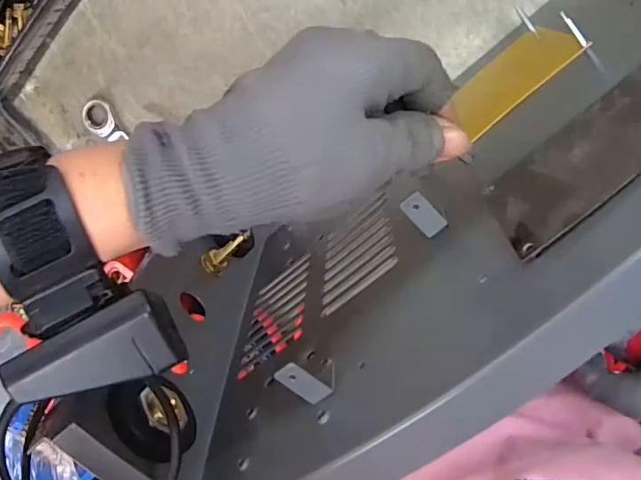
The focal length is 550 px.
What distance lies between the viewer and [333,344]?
10.26 inches

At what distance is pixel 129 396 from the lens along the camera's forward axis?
24.2cm

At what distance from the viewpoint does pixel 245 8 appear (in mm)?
415

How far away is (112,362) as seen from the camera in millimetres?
178

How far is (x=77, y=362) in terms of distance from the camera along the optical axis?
17.5cm

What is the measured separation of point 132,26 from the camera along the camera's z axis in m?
0.425
